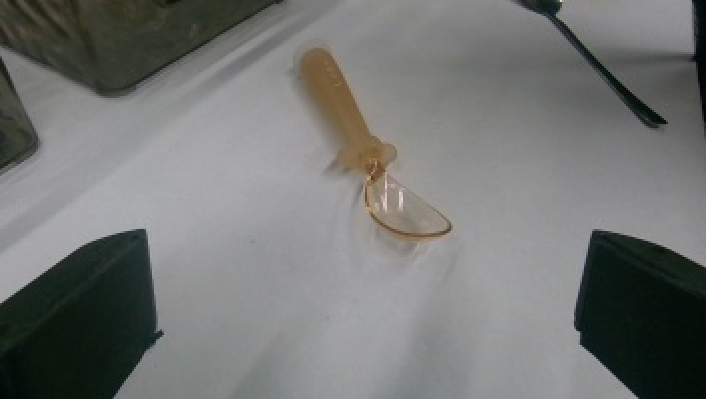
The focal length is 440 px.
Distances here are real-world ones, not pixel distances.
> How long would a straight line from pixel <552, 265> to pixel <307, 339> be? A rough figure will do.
Approx. 0.10m.
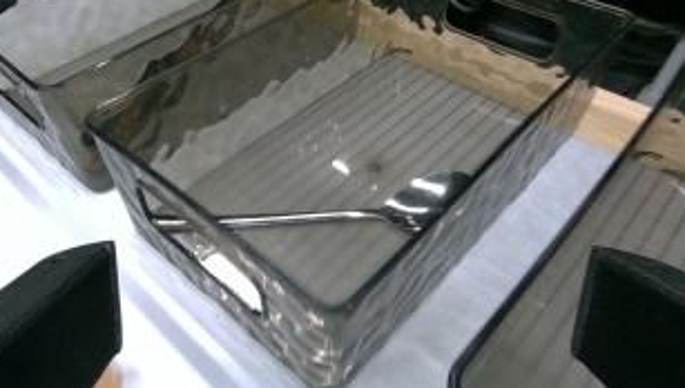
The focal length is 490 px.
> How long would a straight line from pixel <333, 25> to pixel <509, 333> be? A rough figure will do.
Approx. 0.22m.
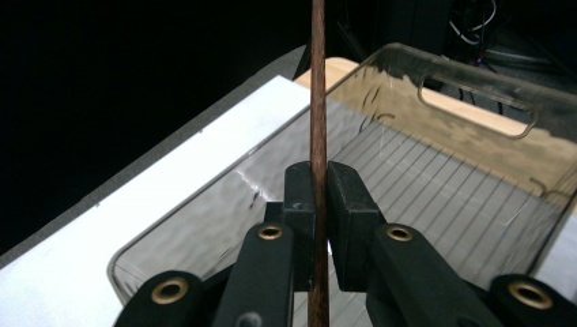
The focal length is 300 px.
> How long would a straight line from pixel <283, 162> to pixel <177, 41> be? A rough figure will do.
Approx. 0.92m.
